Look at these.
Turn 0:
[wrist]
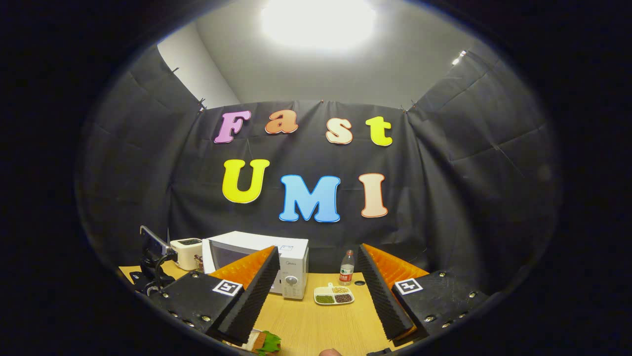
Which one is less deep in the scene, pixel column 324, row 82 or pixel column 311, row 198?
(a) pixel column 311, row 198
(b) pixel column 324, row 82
a
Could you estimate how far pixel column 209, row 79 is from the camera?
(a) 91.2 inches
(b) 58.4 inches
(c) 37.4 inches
b
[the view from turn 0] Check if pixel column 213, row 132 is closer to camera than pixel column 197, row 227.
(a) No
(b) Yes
a
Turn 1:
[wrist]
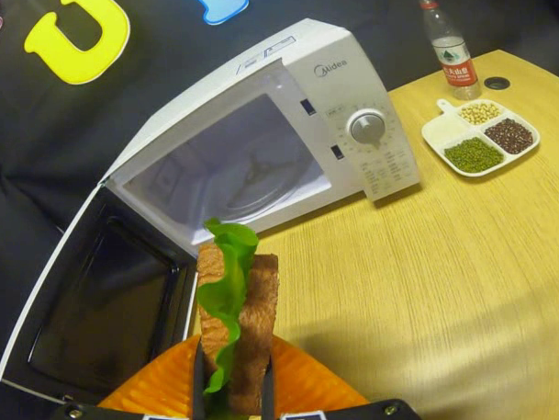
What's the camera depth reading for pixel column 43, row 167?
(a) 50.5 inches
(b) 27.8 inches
b
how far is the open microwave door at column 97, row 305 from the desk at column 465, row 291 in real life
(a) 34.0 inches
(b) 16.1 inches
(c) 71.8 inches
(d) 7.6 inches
b
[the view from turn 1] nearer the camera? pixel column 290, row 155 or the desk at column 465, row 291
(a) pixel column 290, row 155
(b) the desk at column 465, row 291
b
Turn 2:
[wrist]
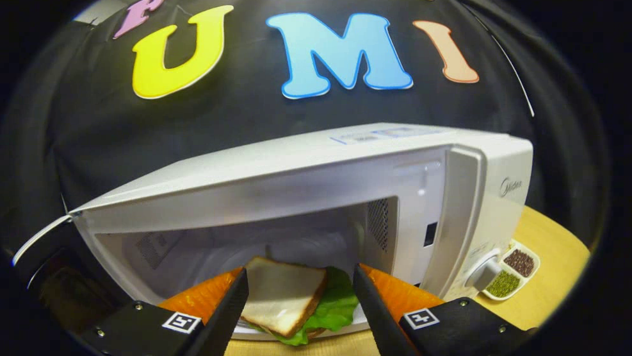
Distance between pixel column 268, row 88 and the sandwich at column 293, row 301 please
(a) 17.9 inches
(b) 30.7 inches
a
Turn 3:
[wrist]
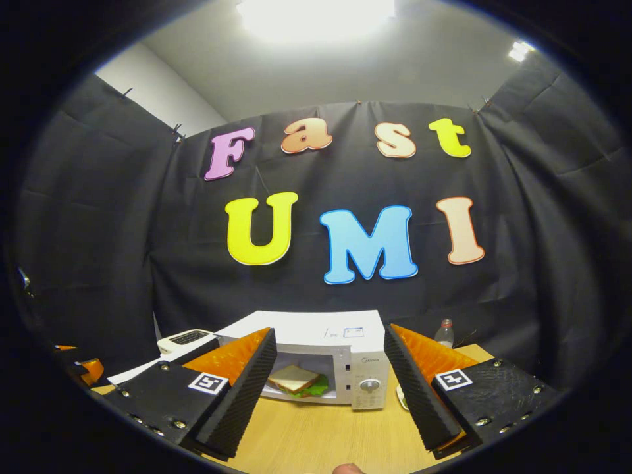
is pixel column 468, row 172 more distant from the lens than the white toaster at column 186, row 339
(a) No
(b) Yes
b
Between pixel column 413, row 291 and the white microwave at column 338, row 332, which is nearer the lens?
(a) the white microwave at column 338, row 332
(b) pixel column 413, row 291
a
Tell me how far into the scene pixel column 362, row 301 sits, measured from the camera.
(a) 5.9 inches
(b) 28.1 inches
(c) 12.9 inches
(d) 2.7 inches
b
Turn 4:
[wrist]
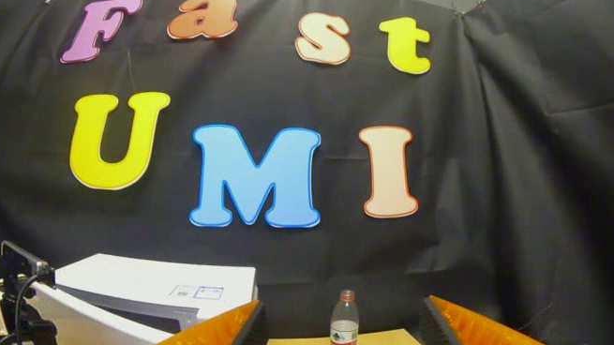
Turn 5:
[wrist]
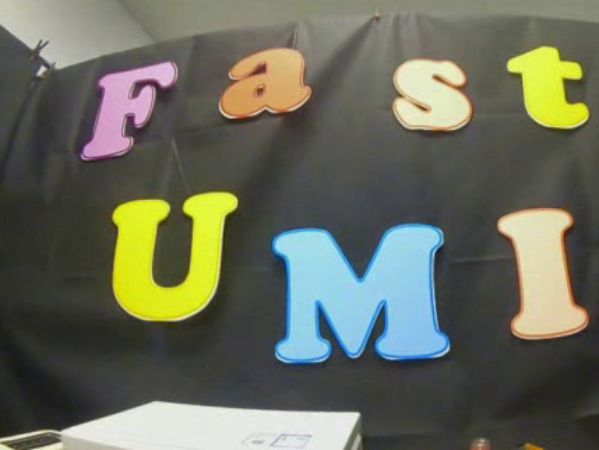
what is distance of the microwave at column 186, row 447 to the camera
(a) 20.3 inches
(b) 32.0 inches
a
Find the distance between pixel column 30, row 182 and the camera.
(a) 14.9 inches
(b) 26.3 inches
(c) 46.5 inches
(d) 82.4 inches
c
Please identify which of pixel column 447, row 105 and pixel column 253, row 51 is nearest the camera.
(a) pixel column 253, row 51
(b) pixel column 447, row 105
b
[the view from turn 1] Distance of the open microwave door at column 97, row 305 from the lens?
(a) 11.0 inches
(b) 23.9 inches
a
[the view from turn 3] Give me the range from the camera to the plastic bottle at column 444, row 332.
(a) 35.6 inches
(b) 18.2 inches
b
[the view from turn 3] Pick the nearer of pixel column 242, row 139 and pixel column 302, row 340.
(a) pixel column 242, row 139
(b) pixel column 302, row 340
b
